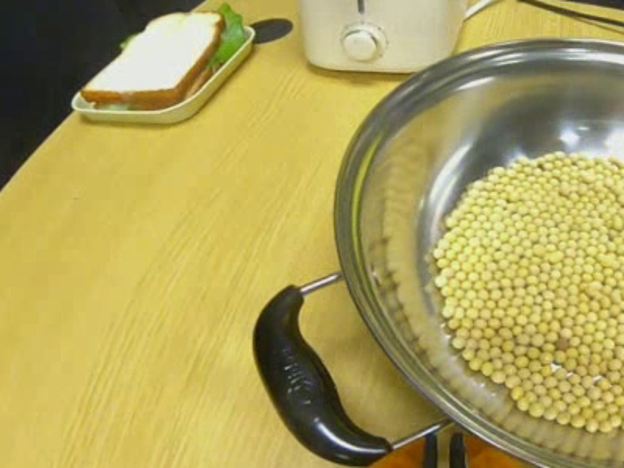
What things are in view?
A sandwich on a plate, a toaster-like appliance, a metal pan of soybeans, cables and a table.
Measure how far point (241, 217) and point (52, 331) are from each other. (Unit: cm) Use a full sentence.
A straight line from point (241, 217) to point (52, 331) would be 14.3 cm long.
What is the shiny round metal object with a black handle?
It is a metal pan or wok.
Estimate how far the sandwich plate at (159, 92) lies from the soybeans at (596, 289) in the physical scene. (Unit: cm) Use a full sentence.
In the real scene, the soybeans at (596, 289) and the sandwich plate at (159, 92) are separated by 32.9 cm, point to point.
What is the distance between the camera and point (52, 331) in cm? Use a full sentence.
Seen from the camera, point (52, 331) lies at a depth of 26.9 cm.
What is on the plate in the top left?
It is a sandwich on white bread with lettuce.
How much extra depth does the sandwich plate at (159, 92) have over the wooden table at (86, 395) in cm? Use a full sentence.
From the camera, the sandwich plate at (159, 92) is more distant than the wooden table at (86, 395) by 11.7 cm.
